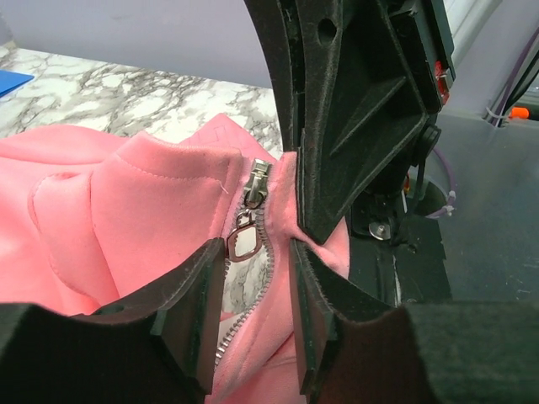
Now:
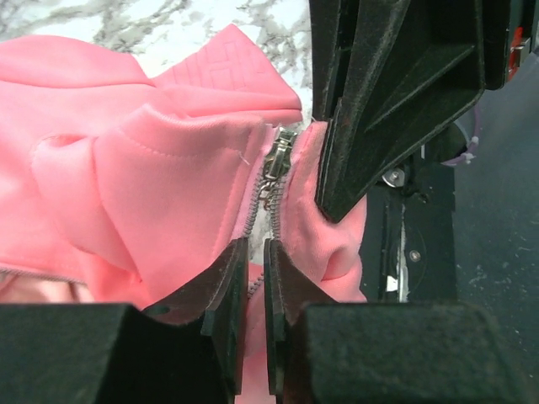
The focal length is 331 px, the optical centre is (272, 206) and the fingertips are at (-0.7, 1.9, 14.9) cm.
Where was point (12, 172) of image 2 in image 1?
[13, 233]
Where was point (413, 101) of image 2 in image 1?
[367, 126]
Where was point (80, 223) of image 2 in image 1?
[72, 253]
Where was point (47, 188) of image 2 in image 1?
[45, 217]
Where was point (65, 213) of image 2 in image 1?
[59, 241]
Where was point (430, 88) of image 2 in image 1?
[381, 116]
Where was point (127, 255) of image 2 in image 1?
[113, 286]
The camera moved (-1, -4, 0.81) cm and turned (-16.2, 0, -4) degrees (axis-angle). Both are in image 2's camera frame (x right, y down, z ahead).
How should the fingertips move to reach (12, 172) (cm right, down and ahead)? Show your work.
Match in image 1: (13, 233)
Lens distortion: small
Without the rotation = (13, 233) rotated by (16.2, 0, 4) degrees = (9, 120)
Disparity in y = 120 − 172 = -52 px
Pixels from centre = 120 − 206 = -86 px
Depth = (focal length × move down − pixels from centre × move ahead) / disparity = (331 × (-4) − (-86) × 0.81) / (-52) = (-1324 − (-69.66)) / (-52) = -1254.34 / (-52) = 24.1 cm
Right of the camera ≈ -19.2 cm
Down from the camera ≈ -2.4 cm
Offset = (right, down, depth) − fingertips = (-19.2, -2.4, 24.1) − (-0.7, 1.9, 14.9) = (-18.5, -4.3, 9.2) cm
Between the fingers? no
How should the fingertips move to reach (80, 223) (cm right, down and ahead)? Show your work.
Match in image 1: (72, 253)
Lens distortion: small
Without the rotation = (72, 253) rotated by (16.2, 0, 4) degrees = (71, 145)
Disparity in y = 145 − 223 = -78 px
Pixels from centre = 145 − 206 = -61 px
Depth = (focal length × move down − pixels from centre × move ahead) / disparity = (331 × (-4) − (-61) × 0.81) / (-78) = (-1324 − (-49.41)) / (-78) = -1274.59 / (-78) = 16.3 cm
Right of the camera ≈ -9.6 cm
Down from the camera ≈ 0.9 cm
Offset = (right, down, depth) − fingertips = (-9.6, 0.9, 16.3) − (-0.7, 1.9, 14.9) = (-8.9, -1.0, 1.4) cm
Between the fingers? no
